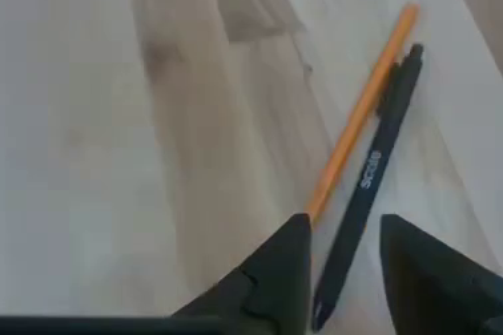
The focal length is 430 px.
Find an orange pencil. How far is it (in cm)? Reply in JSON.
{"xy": [366, 101], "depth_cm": 21.0}
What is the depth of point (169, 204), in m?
0.193
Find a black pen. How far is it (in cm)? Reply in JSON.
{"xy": [405, 73], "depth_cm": 21.3}
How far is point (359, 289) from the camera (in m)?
0.184
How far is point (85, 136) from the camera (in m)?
0.201
